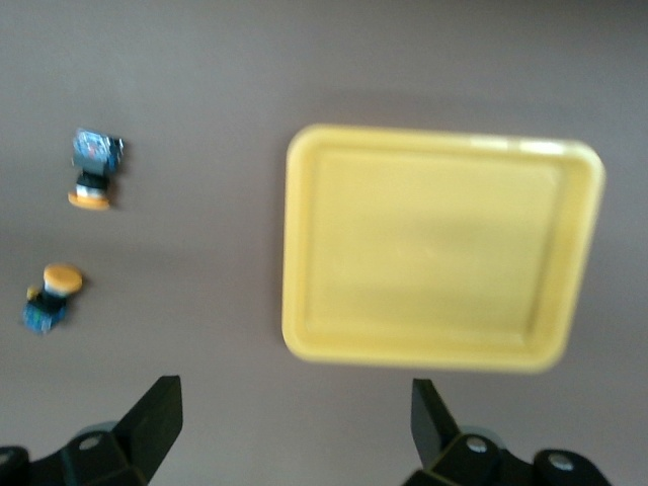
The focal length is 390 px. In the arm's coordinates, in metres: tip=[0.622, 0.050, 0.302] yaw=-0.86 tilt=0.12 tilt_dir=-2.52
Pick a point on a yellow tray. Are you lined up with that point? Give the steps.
Yellow tray: pixel (435, 252)
Spot straight below the gripper: (317, 236)
Gap right in the image ~ 0.138 m
Gap up in the image ~ -0.021 m
Image right, in the arm's axes = (cos(yaw), sin(yaw)) = (cos(-0.86), sin(-0.86)) = (0.652, -0.758)
Image up, in the arm's axes = (-sin(yaw), cos(yaw)) = (0.758, 0.652)
Move = gap right * image right + gap up * image up = 0.138 * (0.652, -0.758) + (-0.021) * (0.758, 0.652) = (0.074, -0.118) m
New position = tip + move = (0.622, 0.050) + (0.074, -0.118) = (0.696, -0.068) m
Length of the move = sqrt(0.074**2 + (-0.118)**2) = 0.139 m
Lined up (within 0.02 m)? 0.139 >= 0.02, so no
